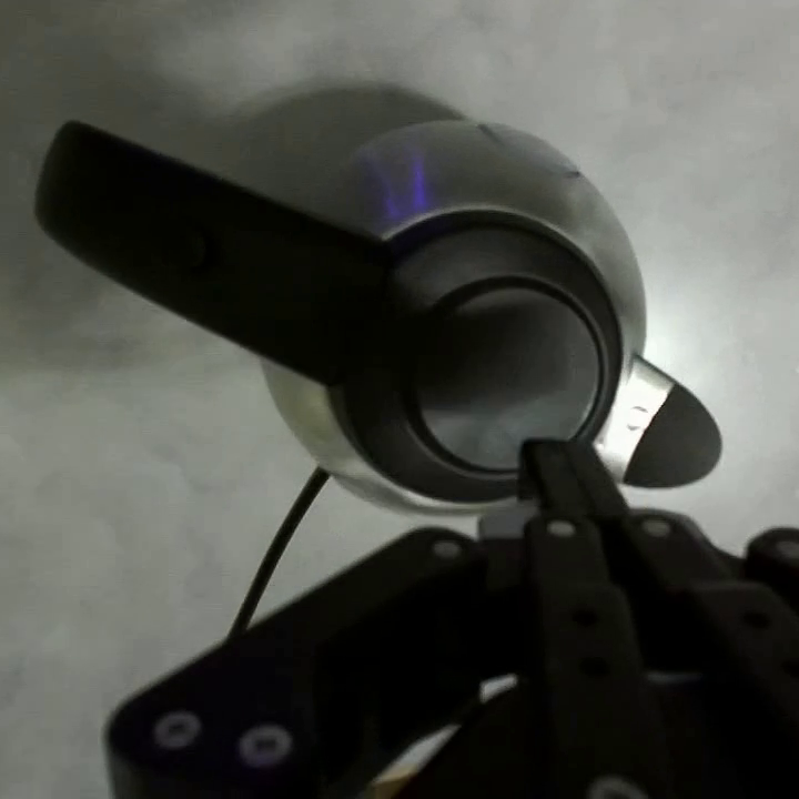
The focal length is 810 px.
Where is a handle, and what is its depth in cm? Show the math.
Position in the image: (271, 275)
Edge pixels: (182, 316), (234, 186)
Size in the image = √((234 − 182)² + (316 − 186)²) = 140 px
Actual size ≈ 3.6 cm
Depth = focal length × actual size / size in the image = 810 × 3.6 / 140 = 20.8 cm
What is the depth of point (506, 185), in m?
0.230
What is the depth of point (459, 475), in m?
0.213
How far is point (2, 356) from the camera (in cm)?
44.7
